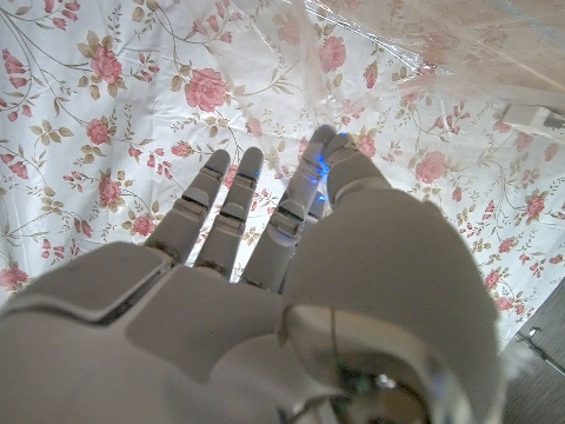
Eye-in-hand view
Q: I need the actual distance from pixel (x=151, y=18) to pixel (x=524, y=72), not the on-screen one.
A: Estimated: 0.693 metres.
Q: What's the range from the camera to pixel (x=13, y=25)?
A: Close to 0.459 metres.
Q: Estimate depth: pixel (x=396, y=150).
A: It's 0.680 metres away.
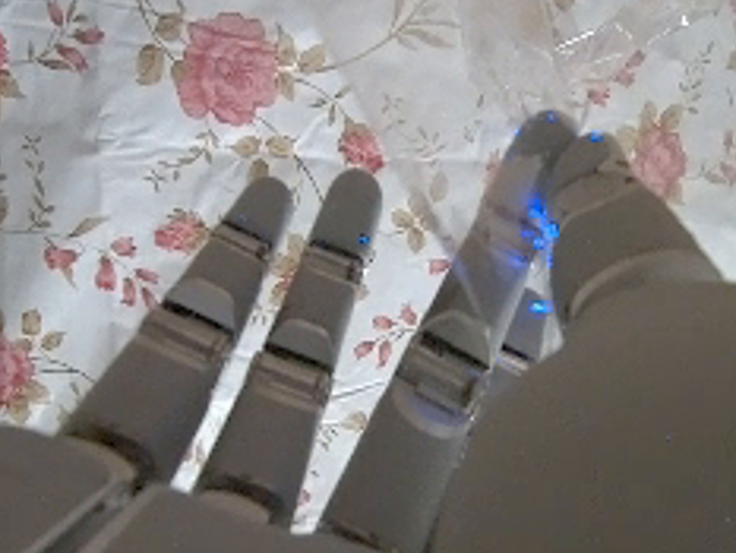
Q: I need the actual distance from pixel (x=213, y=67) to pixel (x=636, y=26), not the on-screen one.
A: Estimated: 0.363 metres.
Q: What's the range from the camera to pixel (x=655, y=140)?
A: Close to 0.653 metres.
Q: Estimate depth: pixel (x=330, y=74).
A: It's 0.617 metres away.
